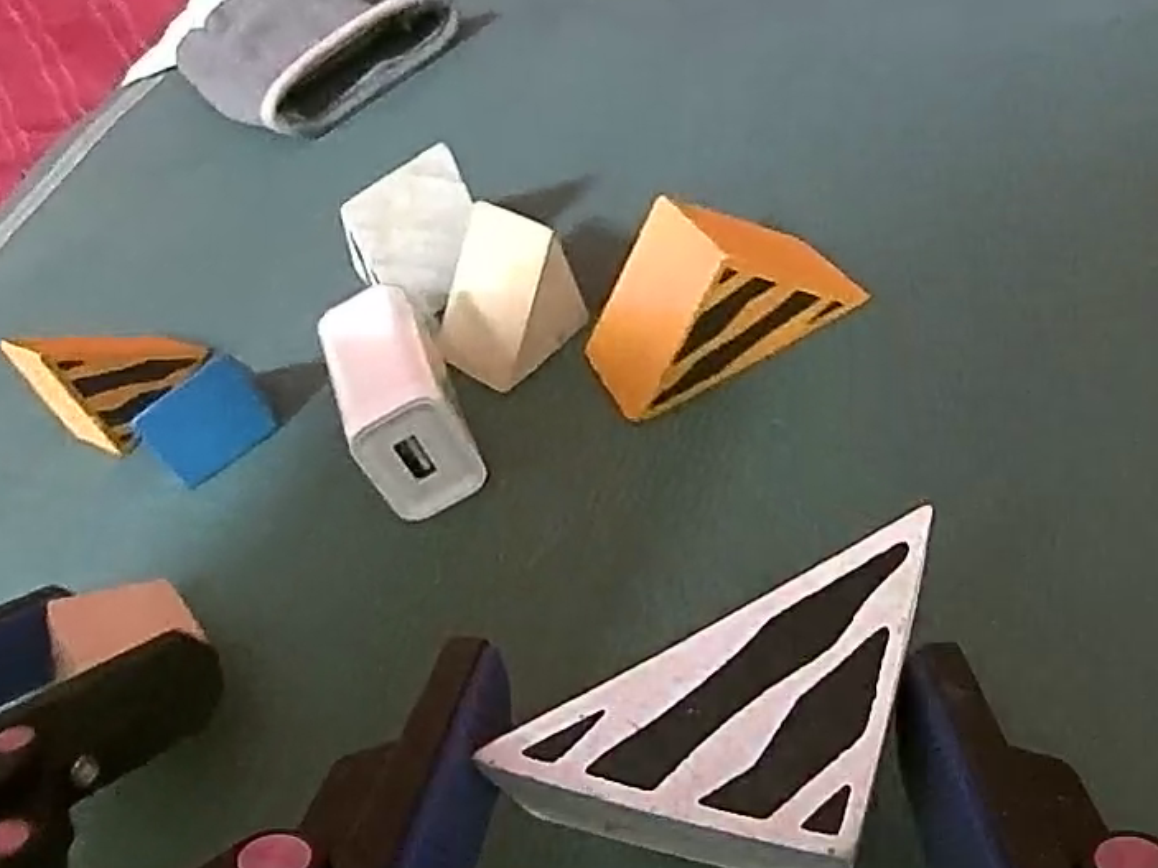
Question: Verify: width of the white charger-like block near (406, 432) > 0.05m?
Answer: nope

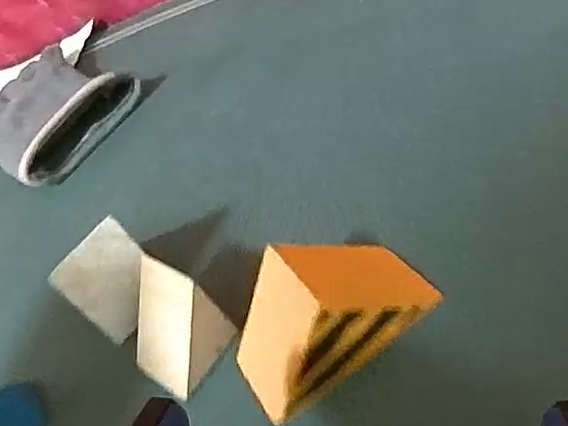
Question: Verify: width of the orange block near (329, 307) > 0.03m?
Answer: yep

